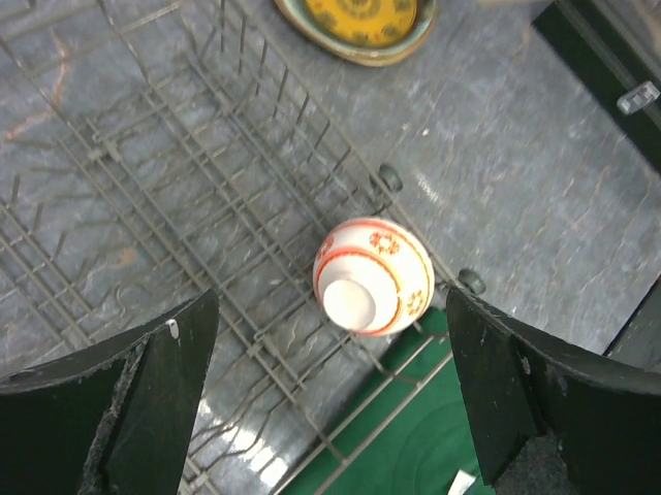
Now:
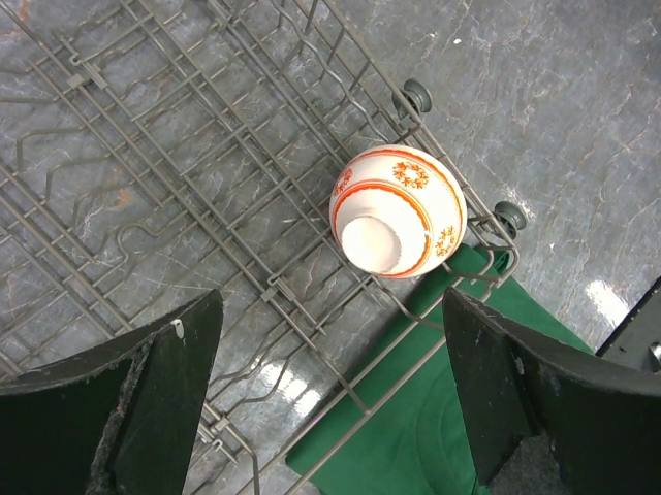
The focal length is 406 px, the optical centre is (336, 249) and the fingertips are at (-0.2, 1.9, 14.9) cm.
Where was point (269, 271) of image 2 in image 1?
[255, 328]
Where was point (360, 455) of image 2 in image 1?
out of view
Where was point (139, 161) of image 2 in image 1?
[144, 224]
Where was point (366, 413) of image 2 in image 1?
[343, 462]
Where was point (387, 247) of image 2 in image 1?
[363, 307]
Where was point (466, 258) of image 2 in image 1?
[435, 320]
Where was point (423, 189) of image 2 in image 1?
[395, 255]
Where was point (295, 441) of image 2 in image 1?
out of view
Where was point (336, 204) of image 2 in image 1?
[319, 268]
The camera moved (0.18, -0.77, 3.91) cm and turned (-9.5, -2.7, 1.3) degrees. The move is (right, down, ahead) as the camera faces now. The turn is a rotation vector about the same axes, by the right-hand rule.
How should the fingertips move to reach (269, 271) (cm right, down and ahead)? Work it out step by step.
In image 1: (255, 328)
Lens distortion: small
Corrected for the turn = (255, 328) rotated by (9.5, 2.7, -1.3) degrees = (277, 261)
Shift in y = 261 − 271 = -10 px
Pixels from centre = 261 − 249 = 12 px
Depth = (focal length × move down − pixels from centre × move ahead) ÷ shift = (406 × (-0.77) − 12 × 3.91) ÷ (-10) = (-312.62 − 46.92) ÷ (-10) = -359.54 ÷ (-10) = 36.0 cm
Right of the camera = (x − centre x) × depth ÷ focal length = (269 − 336) × 36.0 ÷ 406 = -5.9 cm
Down from the camera = (y − centre y) × depth ÷ focal length = (271 − 249) × 36.0 ÷ 406 = 2.0 cm
From the fingertips = (right, down, depth) − fingertips = (-5.9, 2.0, 36.0) − (-0.2, 1.9, 14.9) = (-5.7, 0.1, 21.1) cm
Between the fingers? no
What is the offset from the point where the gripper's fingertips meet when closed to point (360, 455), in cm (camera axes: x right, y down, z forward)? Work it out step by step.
In image 1: out of view, so can't triangulate
Depth ≈ 35.2 cm
Right of the camera ≈ 2.1 cm
Down from the camera ≈ 18.1 cm
From the fingertips = (right, down, depth) − fingertips = (2.1, 18.1, 35.2) − (-0.2, 1.9, 14.9) = (2.3, 16.2, 20.3) cm
Between the fingers? no
